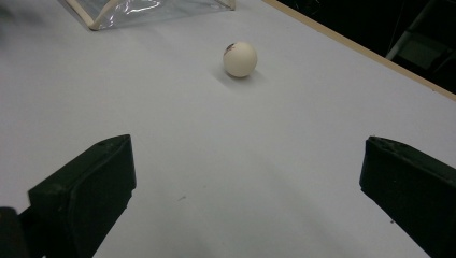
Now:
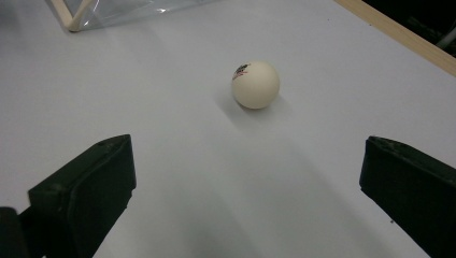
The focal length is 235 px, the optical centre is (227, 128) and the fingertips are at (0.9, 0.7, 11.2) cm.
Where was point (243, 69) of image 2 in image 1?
[231, 46]
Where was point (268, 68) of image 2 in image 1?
[249, 46]
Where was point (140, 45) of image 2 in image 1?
[149, 40]
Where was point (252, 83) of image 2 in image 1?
[238, 56]
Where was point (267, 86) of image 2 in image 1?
[249, 58]
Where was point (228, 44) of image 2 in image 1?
[215, 40]
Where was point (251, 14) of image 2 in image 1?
[230, 22]
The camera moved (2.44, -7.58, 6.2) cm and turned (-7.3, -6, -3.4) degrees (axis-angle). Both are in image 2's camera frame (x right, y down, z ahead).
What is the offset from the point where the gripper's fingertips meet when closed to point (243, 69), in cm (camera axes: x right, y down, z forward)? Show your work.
In image 1: (231, 46)
Lens distortion: small
Corrected for the turn = (231, 46) rotated by (7.3, 6, 3.4) degrees = (263, 11)
Shift in y = 11 - 69 = -58 px
Pixels from centre = 11 - 128 = -117 px
Depth = (focal length * move down - pixels from centre * move ahead) / shift = (235 * (-7.58) - (-117) * 6.2) / (-58) = (-1781.3 - (-725.4)) / (-58) = -1055.9 / (-58) = 18.2 cm
Right of the camera = (x - centre x) * depth / focal length = (243 - 227) * 18.2 / 235 = 1.2 cm
Down from the camera = (y - centre y) * depth / focal length = (69 - 128) * 18.2 / 235 = -4.6 cm
Offset = (right, down, depth) - fingertips = (1.2, -4.6, 18.2) - (0.9, 0.7, 11.2) = (0.3, -5.3, 7.0) cm
Would closing now pinch that exact spot? no
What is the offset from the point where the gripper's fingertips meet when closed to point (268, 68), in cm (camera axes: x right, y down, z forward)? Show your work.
In image 1: (249, 46)
Lens distortion: small
Corrected for the turn = (249, 46) rotated by (7.3, 6, 3.4) degrees = (282, 11)
Shift in y = 11 - 68 = -57 px
Pixels from centre = 11 - 128 = -117 px
Depth = (focal length * move down - pixels from centre * move ahead) / shift = (235 * (-7.58) - (-117) * 6.2) / (-57) = (-1781.3 - (-725.4)) / (-57) = -1055.9 / (-57) = 18.5 cm
Right of the camera = (x - centre x) * depth / focal length = (268 - 227) * 18.5 / 235 = 3.2 cm
Down from the camera = (y - centre y) * depth / focal length = (68 - 128) * 18.5 / 235 = -4.7 cm
Offset = (right, down, depth) - fingertips = (3.2, -4.7, 18.5) - (0.9, 0.7, 11.2) = (2.3, -5.4, 7.3) cm
Would closing now pinch that exact spot? no
